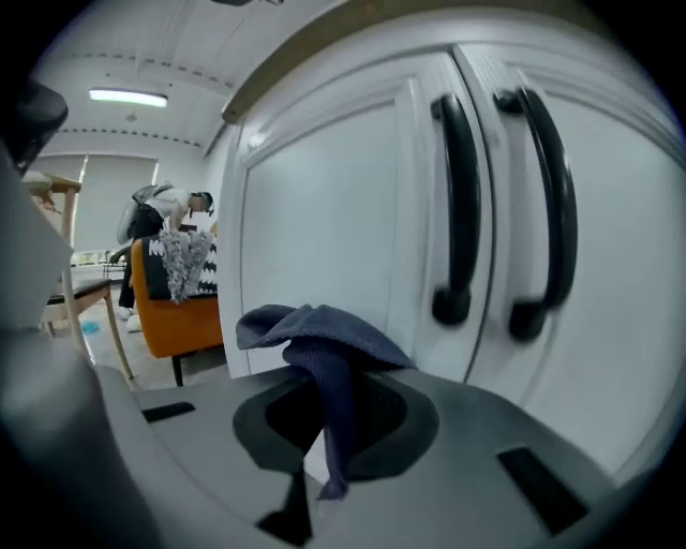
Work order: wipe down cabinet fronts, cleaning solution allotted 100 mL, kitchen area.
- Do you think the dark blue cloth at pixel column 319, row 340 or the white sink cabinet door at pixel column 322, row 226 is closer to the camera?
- The dark blue cloth.
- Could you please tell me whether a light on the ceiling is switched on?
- Yes, a ceiling light is on.
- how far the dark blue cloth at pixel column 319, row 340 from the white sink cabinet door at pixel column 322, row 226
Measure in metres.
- About 0.08m.
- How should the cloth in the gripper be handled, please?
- Please hold it firmly by a fold and keep its loose end from snagging on the handles.
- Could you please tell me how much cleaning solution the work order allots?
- The work order allots 100 mL of cleaning solution.
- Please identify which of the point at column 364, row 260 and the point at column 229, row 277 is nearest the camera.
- The point at column 364, row 260.
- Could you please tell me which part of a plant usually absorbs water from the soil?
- The roots.
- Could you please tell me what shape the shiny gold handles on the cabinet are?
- The handles are black and curved.
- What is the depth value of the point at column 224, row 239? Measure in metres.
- About 0.20m.
